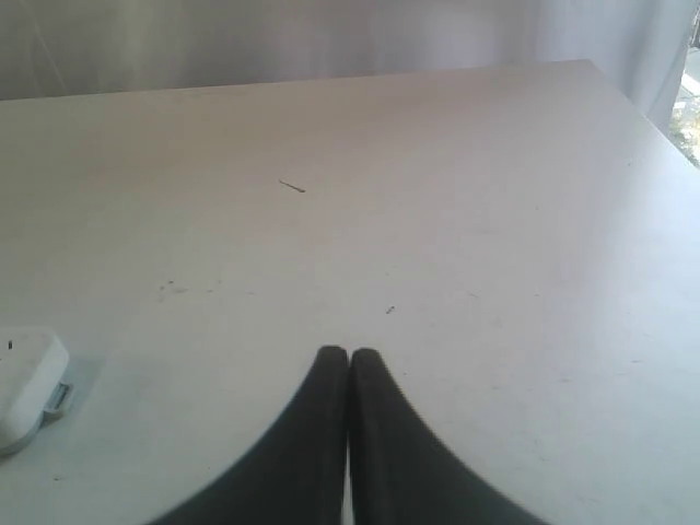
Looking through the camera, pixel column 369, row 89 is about 61.4 cm away.
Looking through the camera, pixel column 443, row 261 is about 36.4 cm away.
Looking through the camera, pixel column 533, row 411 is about 26.9 cm away.
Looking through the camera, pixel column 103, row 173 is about 50.7 cm away.
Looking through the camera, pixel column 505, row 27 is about 63.8 cm away.
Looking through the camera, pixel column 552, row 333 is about 30.7 cm away.
